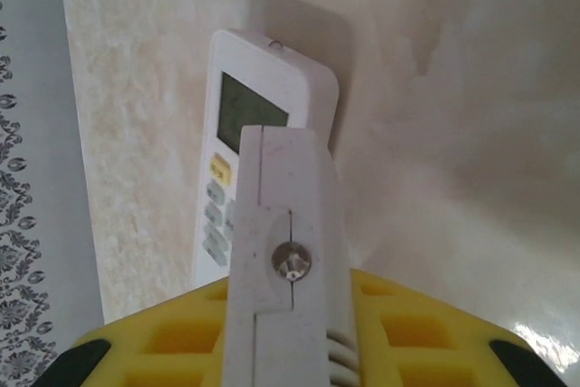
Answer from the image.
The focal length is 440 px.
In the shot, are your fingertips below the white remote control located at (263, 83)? yes
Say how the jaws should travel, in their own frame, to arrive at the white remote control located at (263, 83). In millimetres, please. left: 11 / up: 24 / forward: 64
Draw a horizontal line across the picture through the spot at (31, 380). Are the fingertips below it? no
